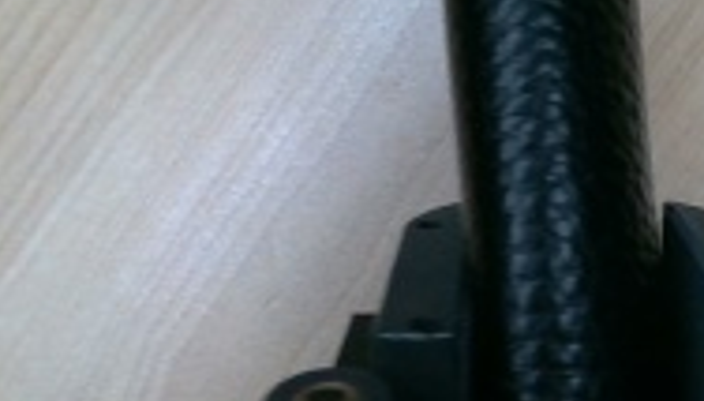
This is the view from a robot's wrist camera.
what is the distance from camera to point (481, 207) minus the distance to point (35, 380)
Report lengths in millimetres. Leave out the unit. -97
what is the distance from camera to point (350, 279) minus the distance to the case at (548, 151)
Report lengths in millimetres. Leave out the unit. 86
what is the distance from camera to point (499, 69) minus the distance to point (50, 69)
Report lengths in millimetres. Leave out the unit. -108
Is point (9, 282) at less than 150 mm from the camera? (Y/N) N
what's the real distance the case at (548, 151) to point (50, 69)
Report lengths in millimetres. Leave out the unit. 144
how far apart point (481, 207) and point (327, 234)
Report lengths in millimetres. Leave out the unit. 87
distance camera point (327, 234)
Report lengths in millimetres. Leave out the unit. 176
